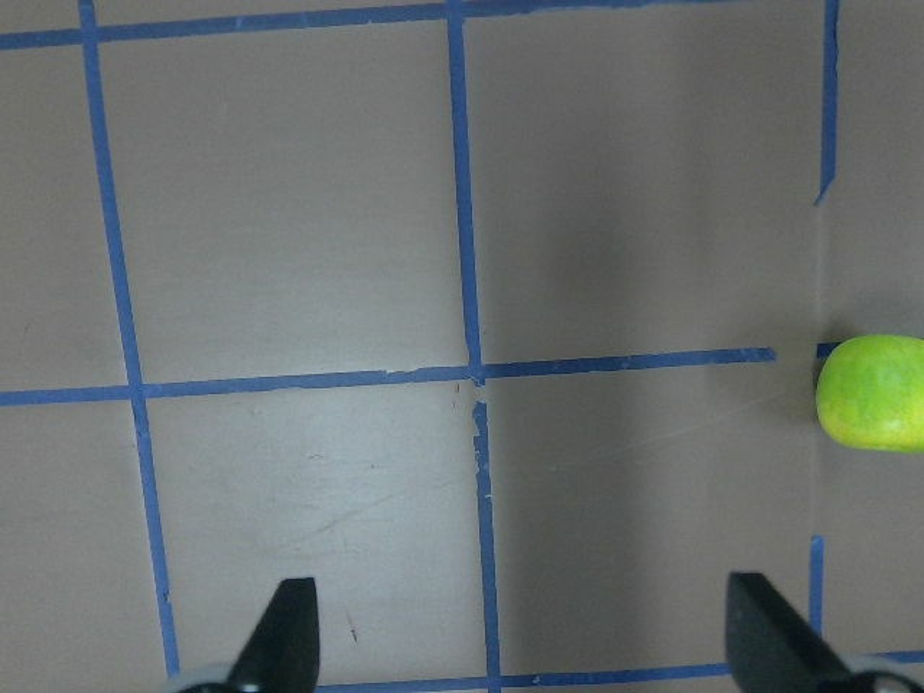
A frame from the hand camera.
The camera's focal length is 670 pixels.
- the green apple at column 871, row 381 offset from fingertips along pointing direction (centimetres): 25.1
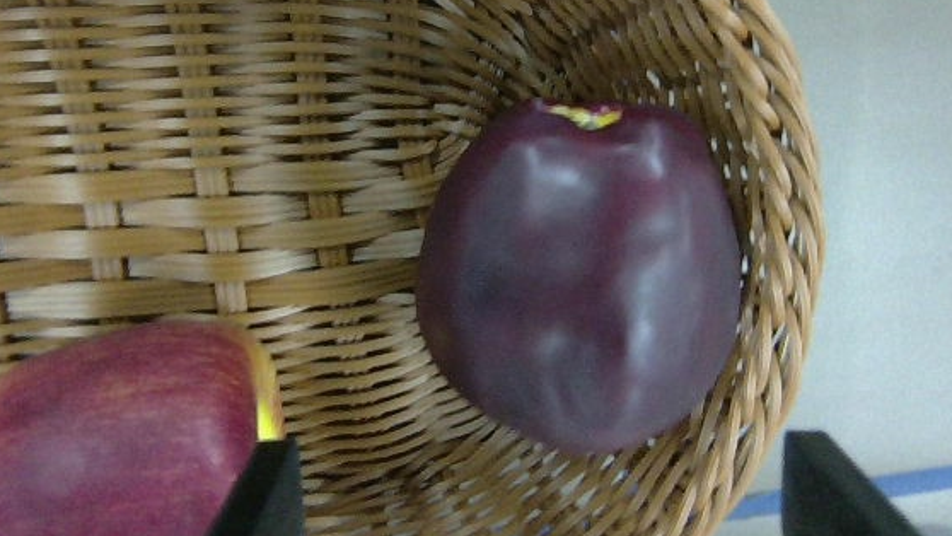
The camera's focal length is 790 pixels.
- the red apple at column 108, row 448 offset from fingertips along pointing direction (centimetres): 1.5
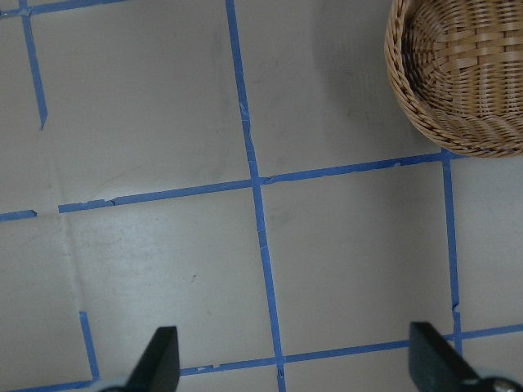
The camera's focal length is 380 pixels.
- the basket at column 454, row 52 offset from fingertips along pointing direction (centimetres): 29.8
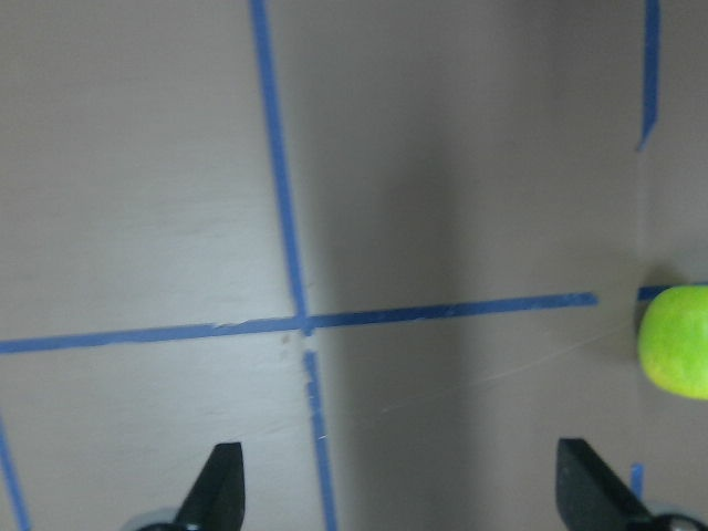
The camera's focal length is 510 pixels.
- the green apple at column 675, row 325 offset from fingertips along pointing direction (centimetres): 15.8
